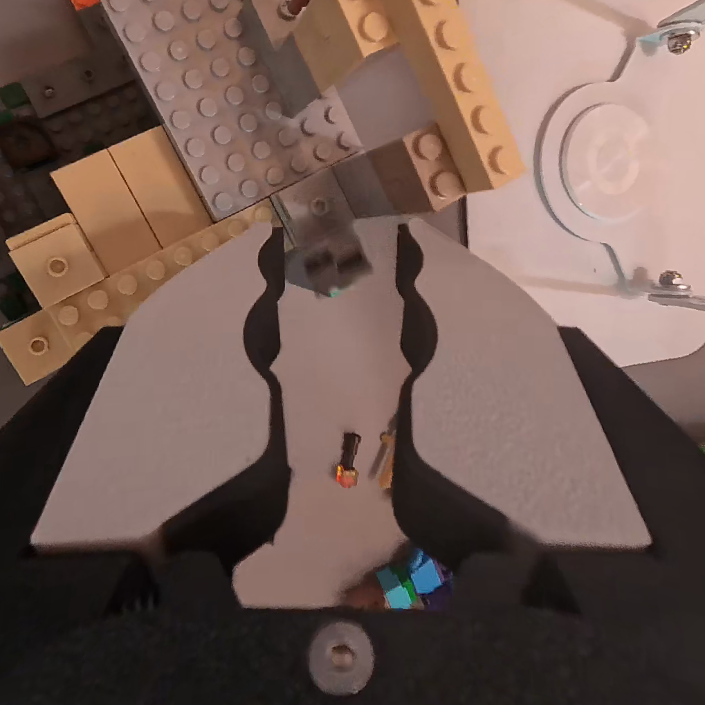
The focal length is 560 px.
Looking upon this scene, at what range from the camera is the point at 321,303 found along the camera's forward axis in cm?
26.4

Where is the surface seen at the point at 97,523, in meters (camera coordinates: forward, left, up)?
(0.068, 0.030, -0.019)

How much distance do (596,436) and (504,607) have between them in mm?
30

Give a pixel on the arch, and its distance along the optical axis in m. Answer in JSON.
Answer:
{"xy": [445, 61], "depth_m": 0.092}

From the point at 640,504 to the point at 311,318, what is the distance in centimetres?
20.3

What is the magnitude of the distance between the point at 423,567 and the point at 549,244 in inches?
6.87

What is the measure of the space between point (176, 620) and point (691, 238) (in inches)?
13.87

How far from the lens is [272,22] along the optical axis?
0.130 meters

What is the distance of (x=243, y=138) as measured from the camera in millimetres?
146

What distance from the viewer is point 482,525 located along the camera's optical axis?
7.0cm

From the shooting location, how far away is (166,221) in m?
0.153

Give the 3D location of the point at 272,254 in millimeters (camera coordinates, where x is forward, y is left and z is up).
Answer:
(119, 17, 22)

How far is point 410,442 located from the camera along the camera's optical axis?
77 millimetres

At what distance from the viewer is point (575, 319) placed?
0.307m

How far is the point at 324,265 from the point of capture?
5.88 inches
